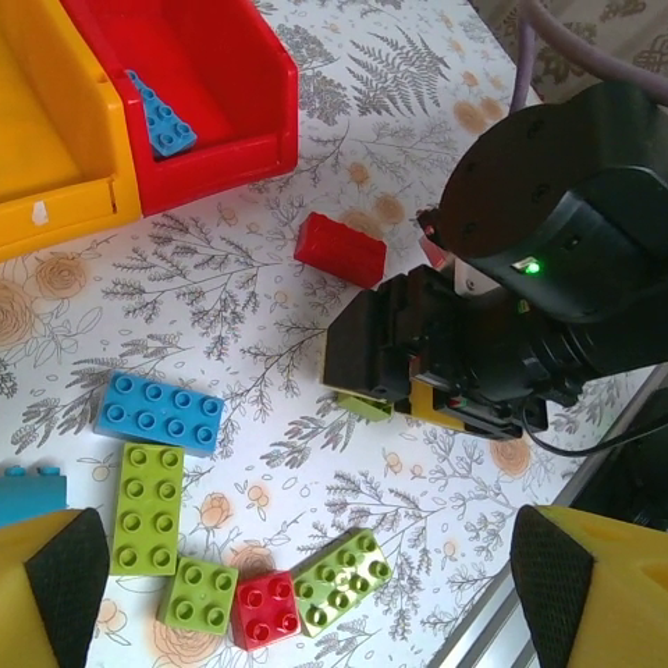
Does the blue lego near x=162, y=124 lie on the left-hand or right-hand side of the gripper? -> Measured against the claw, the blue lego near x=162, y=124 lies left.
alignment move for the small red lego near x=267, y=610? Give it in centimetres. -> Aiming the tool tip at the small red lego near x=267, y=610 without moving forward requires 1.8 centimetres left and 18.0 centimetres down.
The red container near x=245, y=71: offset from the fingertips, in the hand frame? Give it in centimetres. -> Reaching the red container near x=245, y=71 means the fingers travel 3.9 centimetres left, 7.3 centimetres up and 34.2 centimetres forward.
